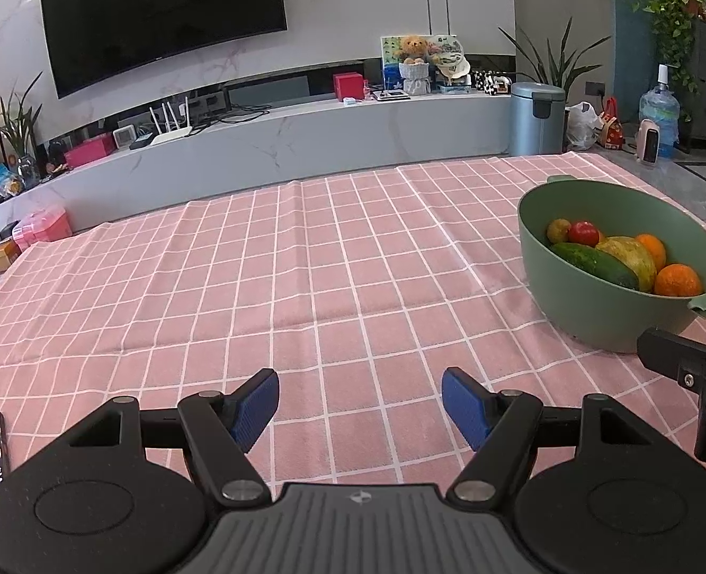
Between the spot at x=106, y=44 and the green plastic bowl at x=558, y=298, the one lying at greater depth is the spot at x=106, y=44.
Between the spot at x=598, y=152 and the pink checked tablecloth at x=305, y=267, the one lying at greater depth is the spot at x=598, y=152.
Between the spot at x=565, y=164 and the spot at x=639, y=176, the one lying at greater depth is the spot at x=639, y=176.
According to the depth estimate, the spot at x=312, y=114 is 5 ft from the camera.
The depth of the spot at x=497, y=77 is 5 ft.
